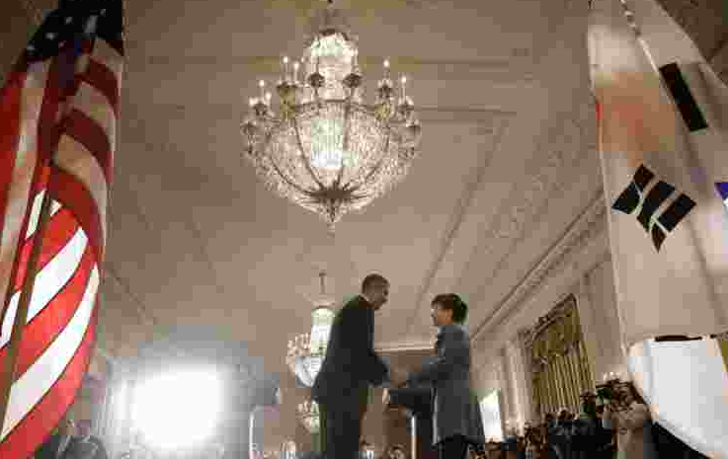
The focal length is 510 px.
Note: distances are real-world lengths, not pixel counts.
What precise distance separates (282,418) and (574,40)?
14.6m

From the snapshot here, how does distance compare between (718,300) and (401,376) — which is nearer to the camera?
(718,300)

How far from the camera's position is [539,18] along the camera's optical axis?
514cm

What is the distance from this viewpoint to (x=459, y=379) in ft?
10.8

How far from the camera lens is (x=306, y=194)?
15.7 ft

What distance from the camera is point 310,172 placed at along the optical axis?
459 centimetres

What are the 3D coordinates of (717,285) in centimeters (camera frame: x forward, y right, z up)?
(149, 100, -16)

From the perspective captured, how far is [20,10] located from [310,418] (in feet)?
35.8

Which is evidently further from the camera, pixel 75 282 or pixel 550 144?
pixel 550 144

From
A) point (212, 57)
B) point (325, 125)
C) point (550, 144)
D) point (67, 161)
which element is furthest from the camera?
point (550, 144)

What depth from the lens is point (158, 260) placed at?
928cm

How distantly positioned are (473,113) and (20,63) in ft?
16.8

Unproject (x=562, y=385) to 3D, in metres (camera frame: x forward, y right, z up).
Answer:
(9.04, 3.49, -2.76)

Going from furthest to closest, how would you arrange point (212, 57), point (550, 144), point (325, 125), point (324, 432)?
point (550, 144)
point (212, 57)
point (325, 125)
point (324, 432)

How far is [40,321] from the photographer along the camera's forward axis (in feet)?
6.44

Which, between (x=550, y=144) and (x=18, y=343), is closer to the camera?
(x=18, y=343)

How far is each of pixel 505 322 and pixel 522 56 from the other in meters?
7.78

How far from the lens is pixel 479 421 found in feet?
10.7

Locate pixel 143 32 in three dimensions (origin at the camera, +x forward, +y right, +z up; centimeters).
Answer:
(498, -216, 193)

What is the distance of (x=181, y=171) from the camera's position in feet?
23.0

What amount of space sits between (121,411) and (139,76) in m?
10.0

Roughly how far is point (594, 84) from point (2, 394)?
7.25 ft

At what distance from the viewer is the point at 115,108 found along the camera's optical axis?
2.02 meters
